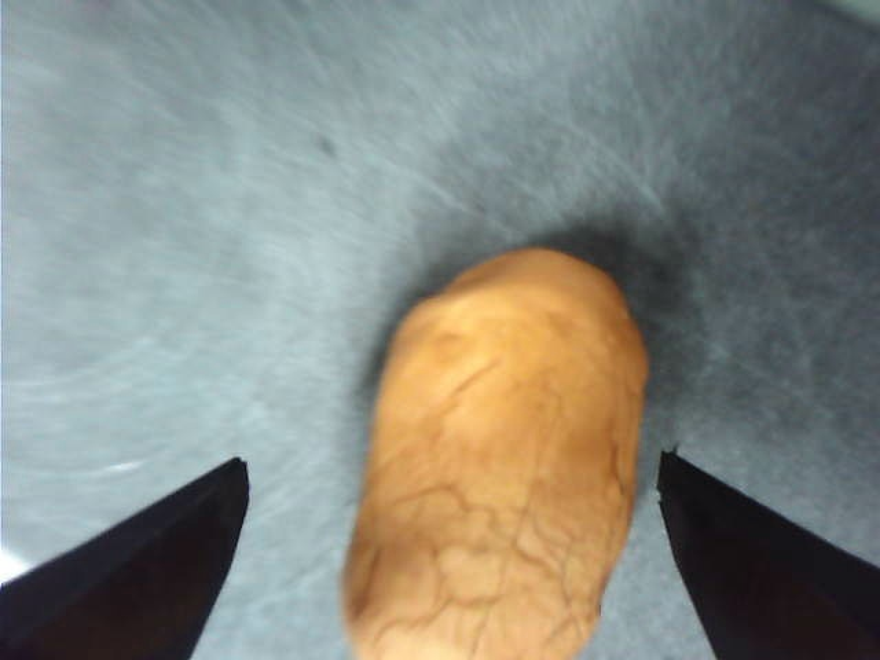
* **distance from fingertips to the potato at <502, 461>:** 2.5 cm
